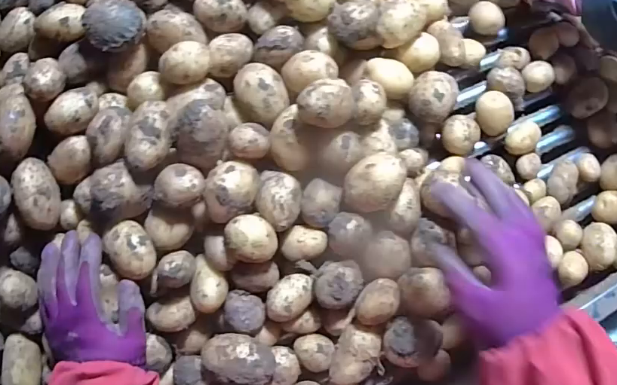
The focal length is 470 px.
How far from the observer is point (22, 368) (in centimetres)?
42.2

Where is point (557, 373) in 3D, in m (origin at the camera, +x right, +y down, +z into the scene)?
(0.166, 0.114, 0.259)

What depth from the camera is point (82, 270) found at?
39.0 centimetres

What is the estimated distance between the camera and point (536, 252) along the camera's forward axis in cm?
31.3

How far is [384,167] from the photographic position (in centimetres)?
40.6

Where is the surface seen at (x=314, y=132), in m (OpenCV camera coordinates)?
(0.006, -0.057, 0.440)

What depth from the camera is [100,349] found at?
393 millimetres

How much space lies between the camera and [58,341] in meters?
0.390

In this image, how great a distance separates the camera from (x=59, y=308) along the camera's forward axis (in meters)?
0.389

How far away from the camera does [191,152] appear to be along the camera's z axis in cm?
40.6

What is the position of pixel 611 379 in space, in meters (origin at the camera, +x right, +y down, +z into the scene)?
(0.212, 0.122, 0.254)

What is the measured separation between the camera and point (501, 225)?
12.96 inches
